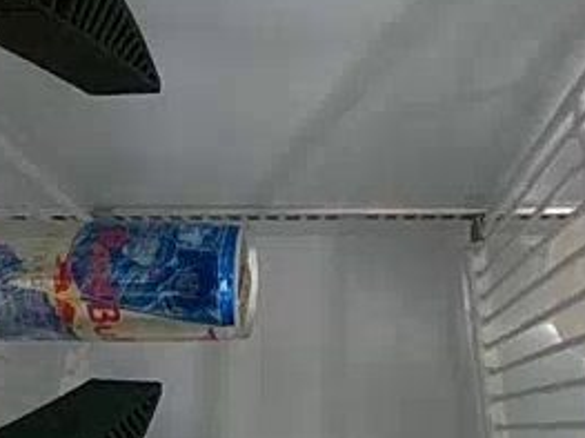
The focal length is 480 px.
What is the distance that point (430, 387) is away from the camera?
0.335 m

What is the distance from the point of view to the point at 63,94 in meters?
0.241

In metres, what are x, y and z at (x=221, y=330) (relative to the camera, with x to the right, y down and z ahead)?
(-0.029, 0.046, 0.203)

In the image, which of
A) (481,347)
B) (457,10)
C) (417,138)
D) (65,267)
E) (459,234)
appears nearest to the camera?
(457,10)

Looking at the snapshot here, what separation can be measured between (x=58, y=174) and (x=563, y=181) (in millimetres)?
287

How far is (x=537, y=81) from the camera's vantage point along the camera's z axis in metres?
0.212

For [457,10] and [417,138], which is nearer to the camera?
[457,10]

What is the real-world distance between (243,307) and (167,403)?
178 millimetres

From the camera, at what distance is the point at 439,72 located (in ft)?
0.693

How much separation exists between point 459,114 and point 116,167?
0.203 m

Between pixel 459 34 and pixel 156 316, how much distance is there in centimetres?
16.7

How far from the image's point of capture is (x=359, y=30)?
0.193 meters

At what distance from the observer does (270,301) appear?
14.43 inches

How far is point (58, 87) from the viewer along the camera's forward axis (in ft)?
0.777

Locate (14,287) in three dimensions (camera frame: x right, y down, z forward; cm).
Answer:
(-11.0, 2.8, 20.2)

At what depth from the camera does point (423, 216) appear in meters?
0.349

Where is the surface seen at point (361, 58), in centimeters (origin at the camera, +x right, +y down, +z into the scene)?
(3.0, -6.9, 20.8)

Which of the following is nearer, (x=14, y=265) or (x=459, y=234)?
(x=14, y=265)

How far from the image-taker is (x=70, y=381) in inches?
13.56

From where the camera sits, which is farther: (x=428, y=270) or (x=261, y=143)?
(x=428, y=270)

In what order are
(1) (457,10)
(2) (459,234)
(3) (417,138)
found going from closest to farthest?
(1) (457,10)
(3) (417,138)
(2) (459,234)

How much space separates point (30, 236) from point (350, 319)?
0.221m

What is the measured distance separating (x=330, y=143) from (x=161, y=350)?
20.2 centimetres
